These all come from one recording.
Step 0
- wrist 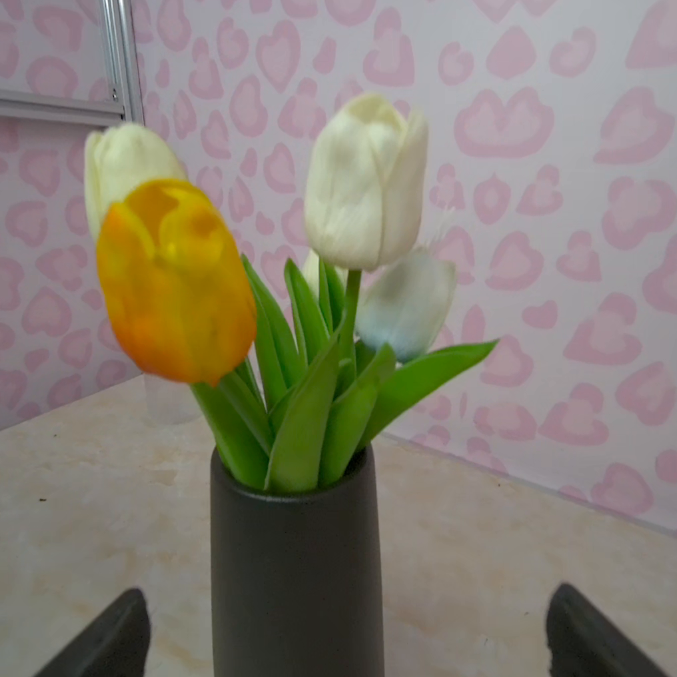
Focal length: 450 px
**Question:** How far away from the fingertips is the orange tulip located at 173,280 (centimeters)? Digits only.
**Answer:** 7.3

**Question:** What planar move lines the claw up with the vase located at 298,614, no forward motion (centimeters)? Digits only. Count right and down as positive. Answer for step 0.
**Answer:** -1.7, +7.7

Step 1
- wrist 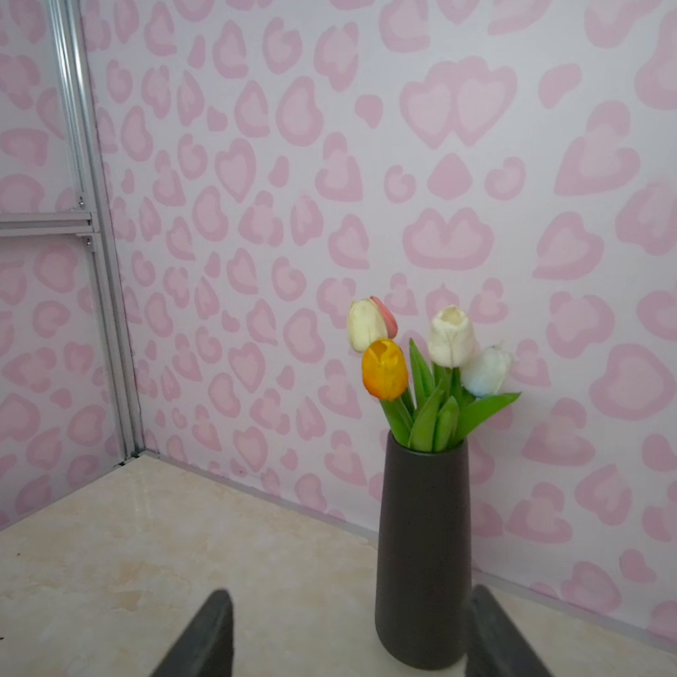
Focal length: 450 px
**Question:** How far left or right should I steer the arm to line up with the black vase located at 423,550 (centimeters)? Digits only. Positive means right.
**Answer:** +7.2

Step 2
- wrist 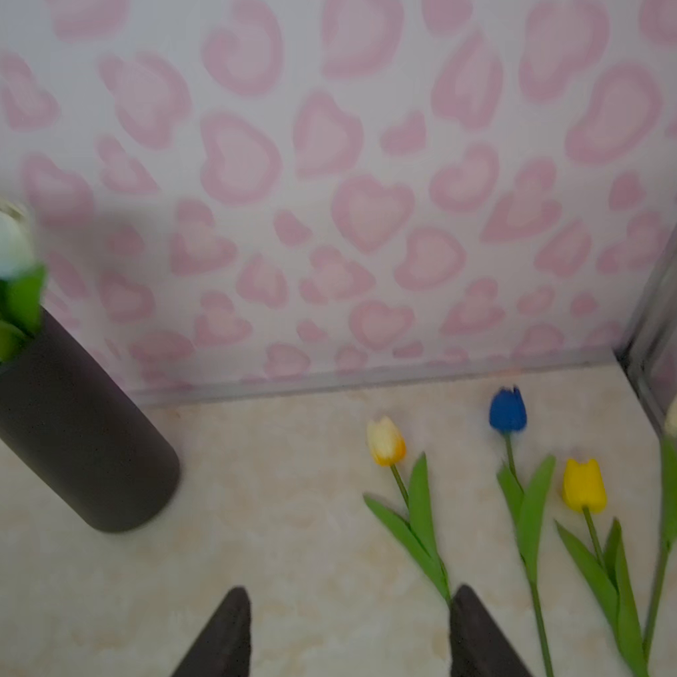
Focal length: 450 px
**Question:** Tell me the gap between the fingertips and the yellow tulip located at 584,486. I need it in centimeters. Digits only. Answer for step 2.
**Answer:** 36.3

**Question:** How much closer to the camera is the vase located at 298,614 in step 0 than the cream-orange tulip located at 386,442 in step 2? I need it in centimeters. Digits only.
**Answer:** 25.3

